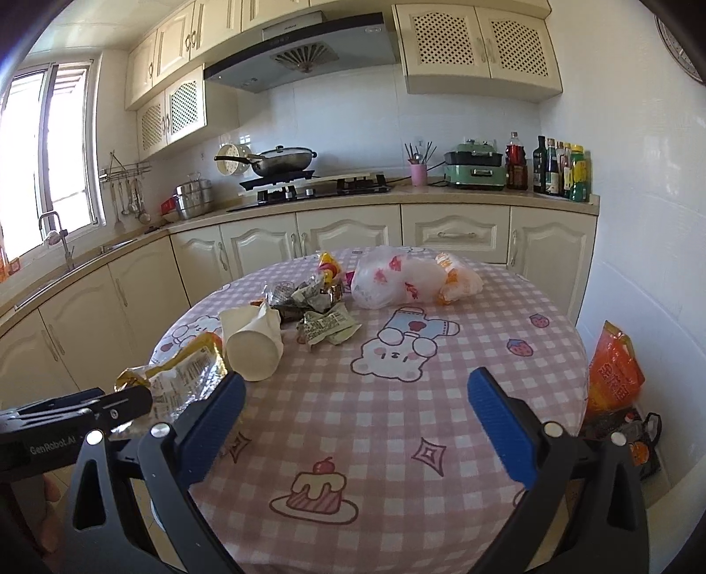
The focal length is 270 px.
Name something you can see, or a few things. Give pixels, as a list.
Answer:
- range hood (305, 49)

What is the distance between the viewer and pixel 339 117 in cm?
127.6

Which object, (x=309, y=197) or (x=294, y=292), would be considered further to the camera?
(x=309, y=197)

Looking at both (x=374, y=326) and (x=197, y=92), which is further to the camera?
(x=197, y=92)

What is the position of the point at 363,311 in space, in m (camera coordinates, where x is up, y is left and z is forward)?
(-0.020, -0.009, 0.343)

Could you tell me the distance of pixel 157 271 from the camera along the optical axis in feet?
3.728

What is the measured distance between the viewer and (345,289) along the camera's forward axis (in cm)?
40.5

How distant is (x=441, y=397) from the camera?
19.9cm

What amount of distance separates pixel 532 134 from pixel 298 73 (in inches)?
52.36

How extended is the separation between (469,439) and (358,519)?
9.1 centimetres

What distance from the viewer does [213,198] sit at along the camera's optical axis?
62.88 inches

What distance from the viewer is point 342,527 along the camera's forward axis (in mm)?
111

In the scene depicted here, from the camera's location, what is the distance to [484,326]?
11.01 inches

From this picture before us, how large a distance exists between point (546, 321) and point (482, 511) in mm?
238

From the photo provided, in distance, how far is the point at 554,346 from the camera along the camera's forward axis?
22.4cm

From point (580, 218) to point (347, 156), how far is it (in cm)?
119.7

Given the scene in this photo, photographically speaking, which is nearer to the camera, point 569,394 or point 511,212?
point 569,394

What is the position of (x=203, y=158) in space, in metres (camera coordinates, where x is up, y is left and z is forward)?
(0.976, 1.088, 1.539)
